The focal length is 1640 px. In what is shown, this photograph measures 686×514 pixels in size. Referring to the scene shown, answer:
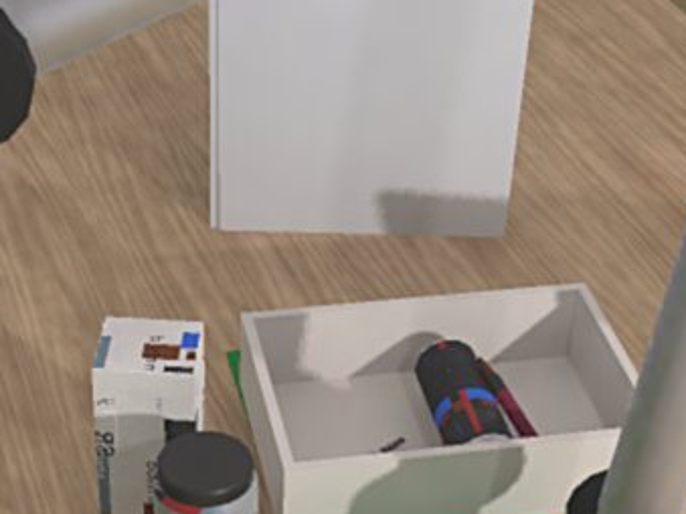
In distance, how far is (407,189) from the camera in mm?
1578

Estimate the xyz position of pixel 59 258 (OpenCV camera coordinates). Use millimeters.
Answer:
(-268, 1, 1547)

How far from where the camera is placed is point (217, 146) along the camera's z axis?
5.089 feet

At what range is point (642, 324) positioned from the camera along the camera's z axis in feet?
4.918

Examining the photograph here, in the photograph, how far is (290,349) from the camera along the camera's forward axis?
137.5 centimetres

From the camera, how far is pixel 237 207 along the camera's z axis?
158.5 cm

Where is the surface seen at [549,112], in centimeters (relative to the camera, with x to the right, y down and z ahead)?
(22.8, -16.0, 182.6)

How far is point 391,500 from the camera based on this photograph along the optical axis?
4.043 feet

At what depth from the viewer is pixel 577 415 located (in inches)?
54.18

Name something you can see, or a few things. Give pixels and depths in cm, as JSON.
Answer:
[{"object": "box", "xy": [142, 403], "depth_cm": 119.2}, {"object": "marker", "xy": [506, 401], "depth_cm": 131.4}]

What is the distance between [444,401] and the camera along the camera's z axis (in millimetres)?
1315
